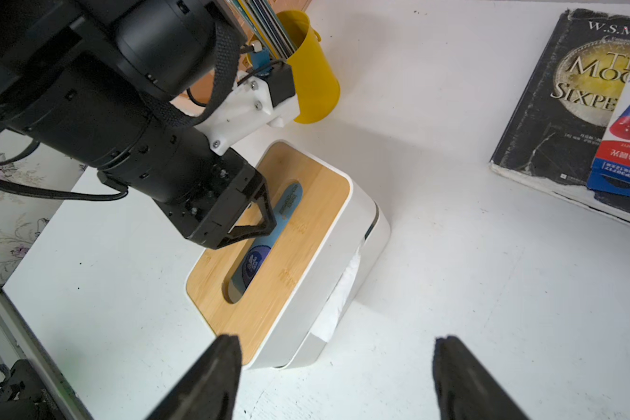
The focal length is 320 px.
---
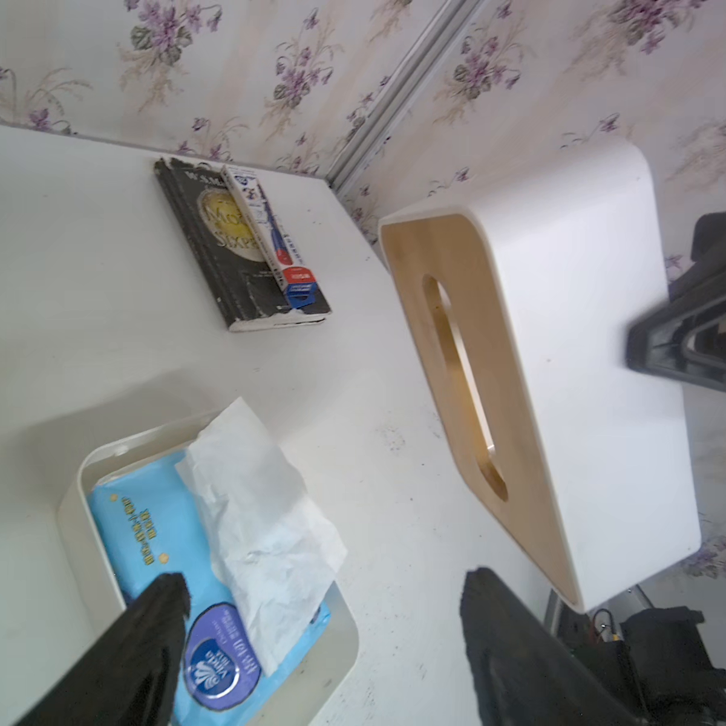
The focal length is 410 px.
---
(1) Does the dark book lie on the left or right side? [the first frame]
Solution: right
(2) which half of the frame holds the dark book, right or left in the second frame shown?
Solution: left
